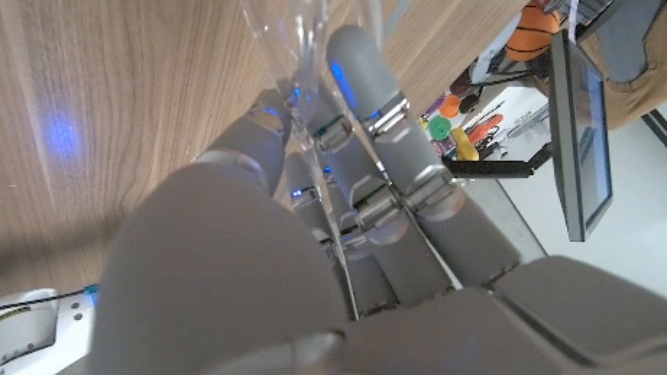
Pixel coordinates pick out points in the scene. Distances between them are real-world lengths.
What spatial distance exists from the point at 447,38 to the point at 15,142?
533 millimetres

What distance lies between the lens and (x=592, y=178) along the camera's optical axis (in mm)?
806

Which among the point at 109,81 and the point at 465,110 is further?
the point at 465,110

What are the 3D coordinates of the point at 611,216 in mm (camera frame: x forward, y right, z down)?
(1926, 1540, 163)

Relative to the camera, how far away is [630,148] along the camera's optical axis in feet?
6.05

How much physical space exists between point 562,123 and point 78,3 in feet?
2.50

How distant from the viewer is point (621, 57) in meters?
1.39

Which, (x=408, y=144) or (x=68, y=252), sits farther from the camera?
(x=68, y=252)

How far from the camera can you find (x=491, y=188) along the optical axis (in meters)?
2.25

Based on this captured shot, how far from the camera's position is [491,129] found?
1781 mm

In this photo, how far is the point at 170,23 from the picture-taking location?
0.880ft

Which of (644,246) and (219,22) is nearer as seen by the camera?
(219,22)

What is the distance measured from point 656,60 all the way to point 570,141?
3.688 ft

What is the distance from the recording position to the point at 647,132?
1.79m

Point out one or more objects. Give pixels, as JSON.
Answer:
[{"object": "glasses", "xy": [308, 10]}]

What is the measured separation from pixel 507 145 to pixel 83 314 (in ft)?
7.77

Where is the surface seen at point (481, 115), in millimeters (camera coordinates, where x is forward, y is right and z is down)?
(1467, 618, -272)

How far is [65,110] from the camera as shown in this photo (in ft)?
0.90
